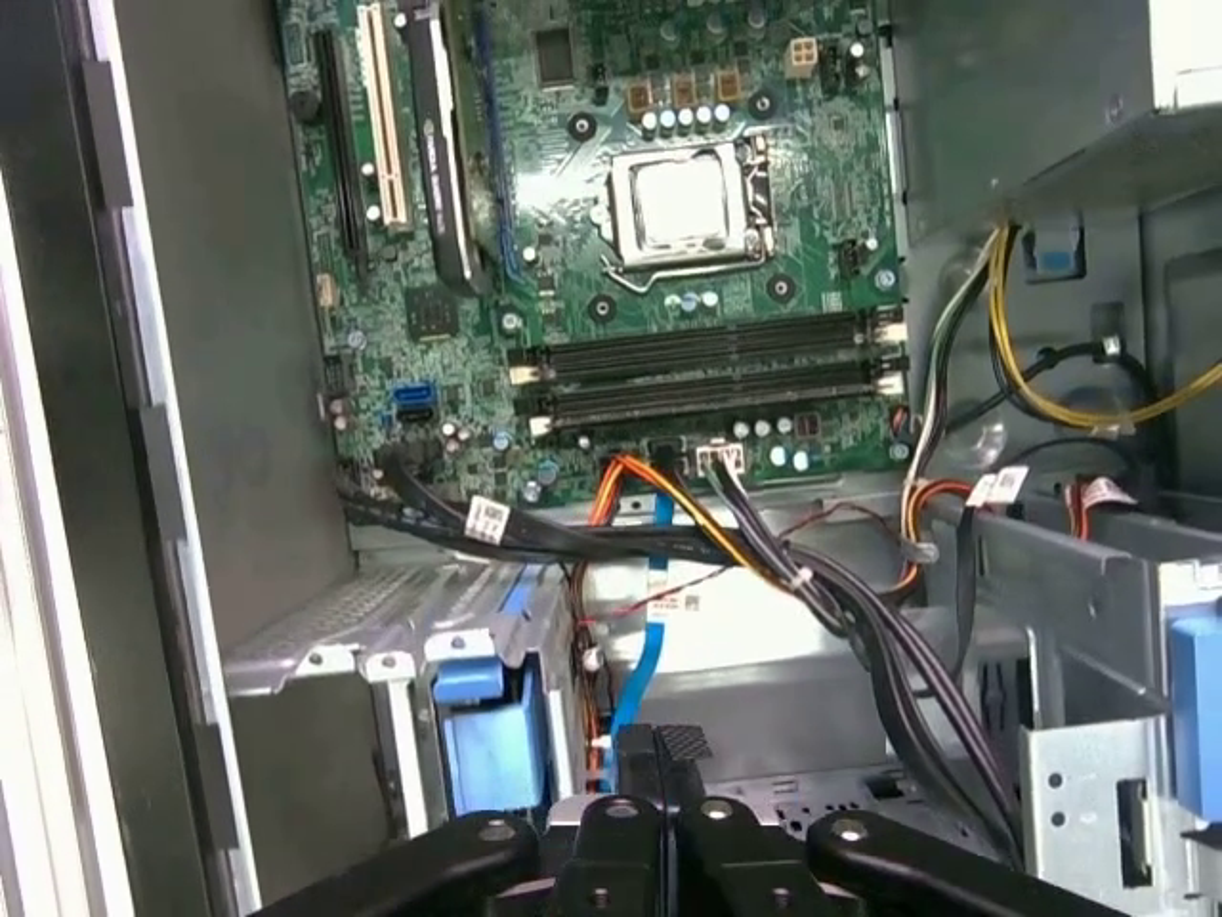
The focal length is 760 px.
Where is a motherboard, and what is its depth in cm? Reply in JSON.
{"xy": [600, 220], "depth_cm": 31.4}
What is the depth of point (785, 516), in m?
0.337
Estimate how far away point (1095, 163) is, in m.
0.214
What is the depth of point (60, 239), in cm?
16.4
